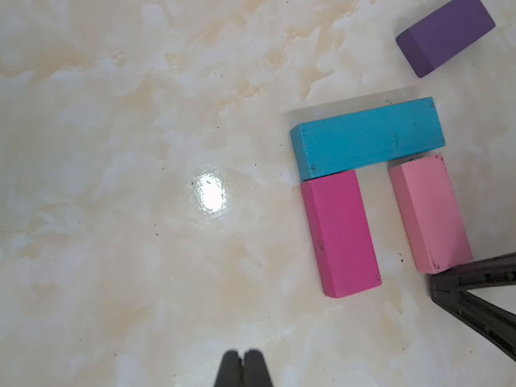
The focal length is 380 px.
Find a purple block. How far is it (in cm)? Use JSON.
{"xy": [460, 21], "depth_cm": 24.6}
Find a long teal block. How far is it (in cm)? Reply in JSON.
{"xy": [354, 140], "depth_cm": 21.7}
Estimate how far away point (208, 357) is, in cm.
19.6
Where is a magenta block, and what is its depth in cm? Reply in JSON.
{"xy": [331, 197], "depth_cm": 20.8}
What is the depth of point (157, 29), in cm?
21.8
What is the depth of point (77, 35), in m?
0.208
